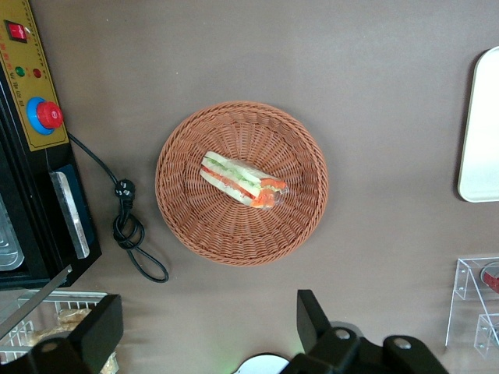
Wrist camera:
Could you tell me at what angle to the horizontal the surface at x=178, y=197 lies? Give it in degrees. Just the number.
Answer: 55
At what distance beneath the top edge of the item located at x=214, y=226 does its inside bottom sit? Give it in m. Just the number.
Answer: 0.041
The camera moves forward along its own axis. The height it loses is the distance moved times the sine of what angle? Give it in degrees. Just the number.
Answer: 74
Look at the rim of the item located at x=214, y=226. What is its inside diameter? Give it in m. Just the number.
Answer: 0.274
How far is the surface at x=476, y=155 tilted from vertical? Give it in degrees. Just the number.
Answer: 89
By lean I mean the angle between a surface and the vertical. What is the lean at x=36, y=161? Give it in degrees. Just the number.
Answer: 1
